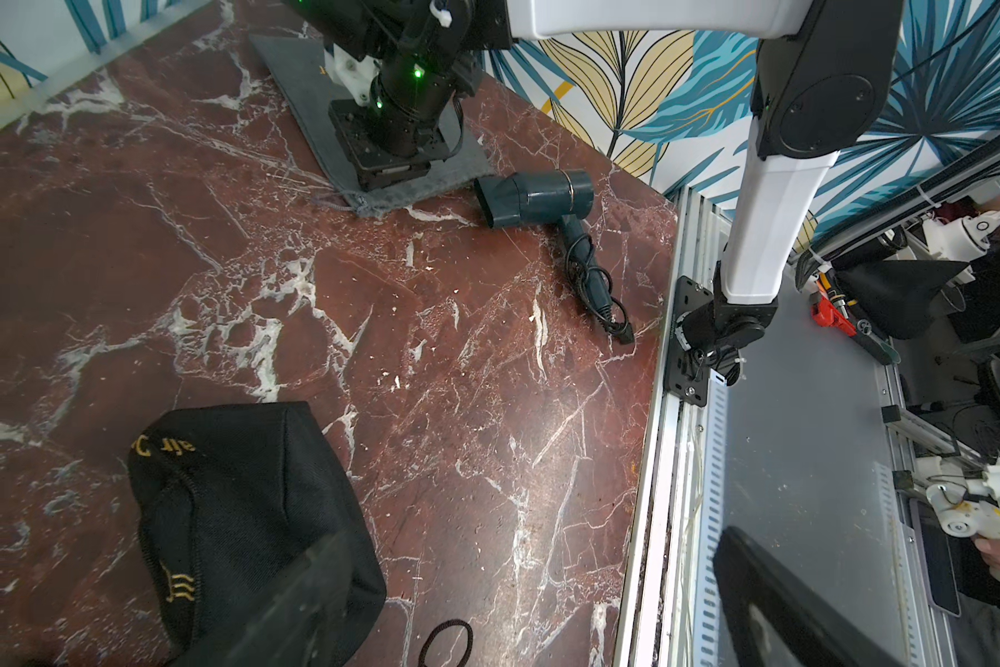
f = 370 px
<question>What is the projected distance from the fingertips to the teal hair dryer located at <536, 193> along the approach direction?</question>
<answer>44.2 cm</answer>
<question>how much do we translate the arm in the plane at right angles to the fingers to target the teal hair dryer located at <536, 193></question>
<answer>0.7 cm right and 2.0 cm up</answer>
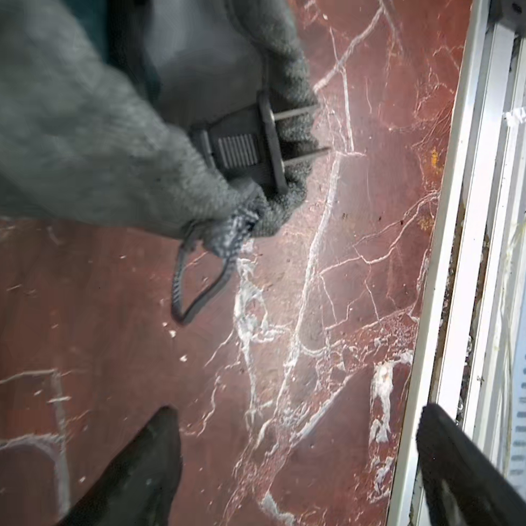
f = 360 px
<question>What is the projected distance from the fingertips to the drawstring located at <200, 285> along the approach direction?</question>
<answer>10.6 cm</answer>
